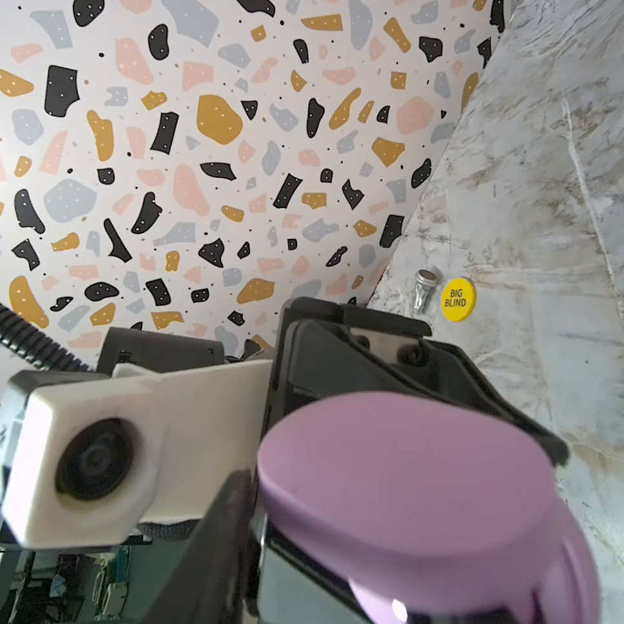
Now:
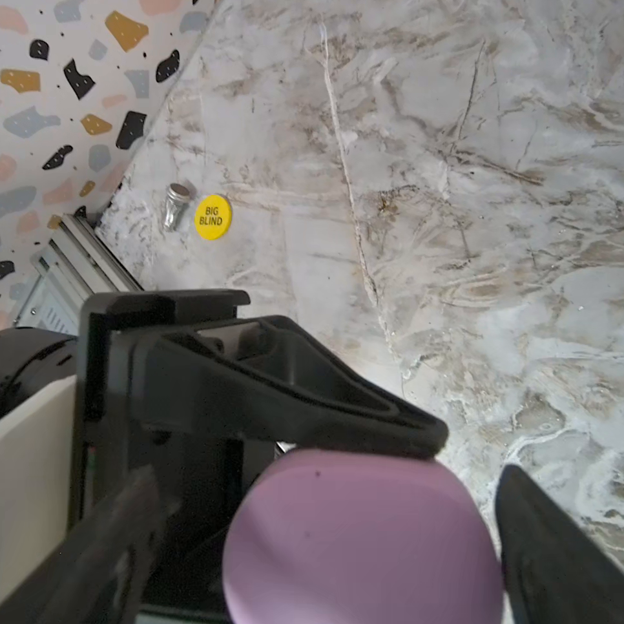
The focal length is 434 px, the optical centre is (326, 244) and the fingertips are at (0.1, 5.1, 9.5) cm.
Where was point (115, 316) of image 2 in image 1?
[295, 310]
